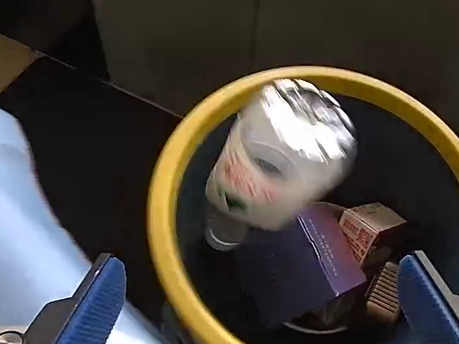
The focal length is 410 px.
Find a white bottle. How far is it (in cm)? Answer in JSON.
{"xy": [287, 151], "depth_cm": 23.1}
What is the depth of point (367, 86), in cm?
30.1
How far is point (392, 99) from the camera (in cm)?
29.9
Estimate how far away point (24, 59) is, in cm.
114.7
